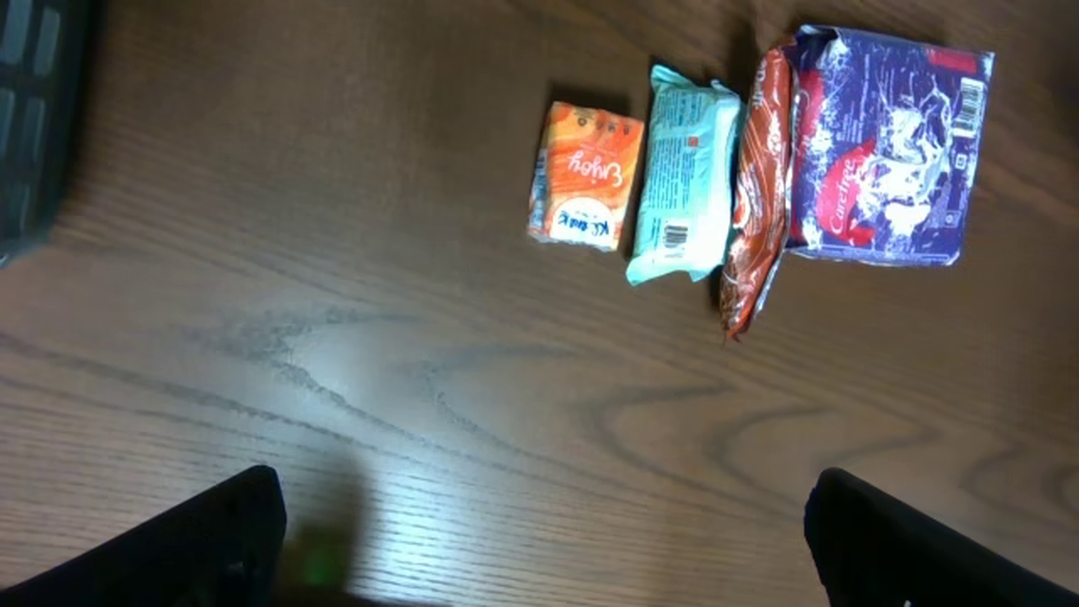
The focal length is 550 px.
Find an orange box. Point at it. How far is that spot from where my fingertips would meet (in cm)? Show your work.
Where the fingertips would meet: at (538, 498), depth ≈ 9.5 cm
Orange box: at (590, 149), depth ≈ 29.7 cm
Forward = object depth - fingertip depth = 29.7 - 9.5 = 20.2 cm
Right of the fingertips ≈ 2.7 cm
Down from the fingertips ≈ -11.8 cm
Distance = √(forward² + right² + down²) = √(20.2² + 2.7² + (-11.8)²) = 23.5 cm
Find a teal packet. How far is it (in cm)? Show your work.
Position in the image: (687, 201)
Edge pixels: (676, 270), (698, 86)
Apparent size = √((698 - 676)² + (270 - 86)²) = 185 px
Physical size ≈ 10.4 cm
Distance = focal length × physical size / apparent size = 550 × 10.4 / 185 = 30.9 cm
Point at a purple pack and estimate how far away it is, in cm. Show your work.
Position in the image: (889, 108)
Edge pixels: (857, 260), (893, 38)
Apparent size = √((893 - 857)² + (260 - 38)²) = 225 px
Physical size ≈ 12.5 cm
Distance = focal length × physical size / apparent size = 550 × 12.5 / 225 = 30.6 cm
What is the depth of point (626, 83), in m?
0.329
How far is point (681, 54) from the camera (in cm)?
33.4
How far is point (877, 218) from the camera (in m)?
0.315
